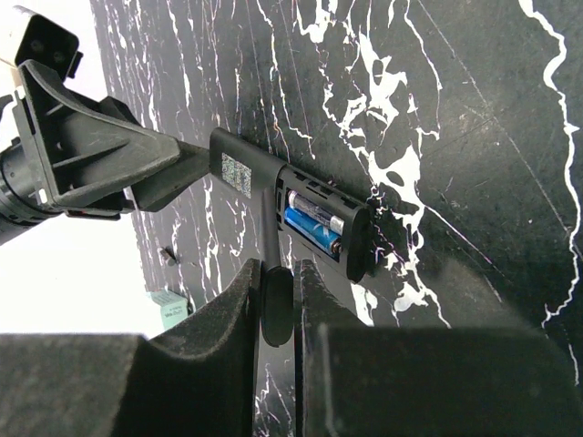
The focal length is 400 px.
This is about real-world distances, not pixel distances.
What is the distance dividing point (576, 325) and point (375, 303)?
0.275ft

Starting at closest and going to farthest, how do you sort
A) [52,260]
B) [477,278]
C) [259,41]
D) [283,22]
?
1. [477,278]
2. [283,22]
3. [259,41]
4. [52,260]

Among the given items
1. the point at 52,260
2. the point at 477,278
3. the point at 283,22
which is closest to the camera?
the point at 477,278

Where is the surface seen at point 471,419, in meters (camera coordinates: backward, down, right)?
(-0.029, 0.015, 0.013)

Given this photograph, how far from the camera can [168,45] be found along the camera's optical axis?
1.185 feet

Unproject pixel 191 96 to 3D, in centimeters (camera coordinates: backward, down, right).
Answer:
(-33.6, -10.3, -8.4)

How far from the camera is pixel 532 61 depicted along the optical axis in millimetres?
108

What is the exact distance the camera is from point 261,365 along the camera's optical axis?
306 millimetres

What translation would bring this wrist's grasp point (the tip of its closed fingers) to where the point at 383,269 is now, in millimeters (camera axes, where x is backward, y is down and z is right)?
(-23, 3, 45)

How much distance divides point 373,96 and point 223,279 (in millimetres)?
229

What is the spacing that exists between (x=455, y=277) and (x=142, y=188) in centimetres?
23.7

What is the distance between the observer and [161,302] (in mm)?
460

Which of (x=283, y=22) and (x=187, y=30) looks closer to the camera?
(x=283, y=22)

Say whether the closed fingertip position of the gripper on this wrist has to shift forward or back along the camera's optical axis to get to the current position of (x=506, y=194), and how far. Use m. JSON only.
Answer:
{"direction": "back", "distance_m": 0.029}

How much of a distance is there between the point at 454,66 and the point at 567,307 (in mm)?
81

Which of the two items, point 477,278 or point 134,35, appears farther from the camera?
point 134,35

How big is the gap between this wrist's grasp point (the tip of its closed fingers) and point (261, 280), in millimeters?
21

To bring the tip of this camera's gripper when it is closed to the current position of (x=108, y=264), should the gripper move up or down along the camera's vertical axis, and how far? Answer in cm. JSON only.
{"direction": "down", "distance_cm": 5.9}

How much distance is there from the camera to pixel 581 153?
0.332ft

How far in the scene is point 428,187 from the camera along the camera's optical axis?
5.71 inches

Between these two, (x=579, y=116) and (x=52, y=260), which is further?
(x=52, y=260)

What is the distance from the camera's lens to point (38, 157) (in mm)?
253

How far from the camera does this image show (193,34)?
1.019 feet

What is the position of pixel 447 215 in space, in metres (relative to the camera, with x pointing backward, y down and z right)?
(-0.140, -0.001, 0.056)

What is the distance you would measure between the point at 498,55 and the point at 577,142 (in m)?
0.03

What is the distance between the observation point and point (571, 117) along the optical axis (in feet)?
0.33

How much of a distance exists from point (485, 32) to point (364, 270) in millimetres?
106
